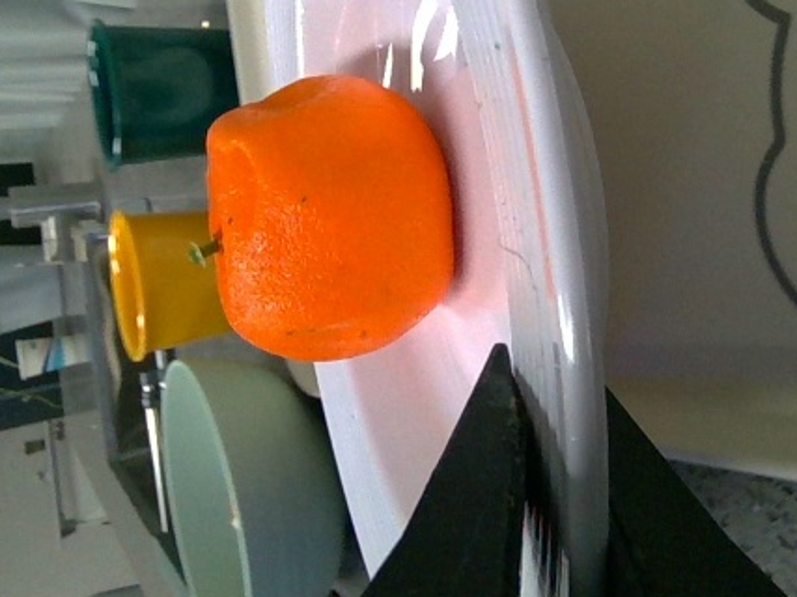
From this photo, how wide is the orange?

5.4 cm

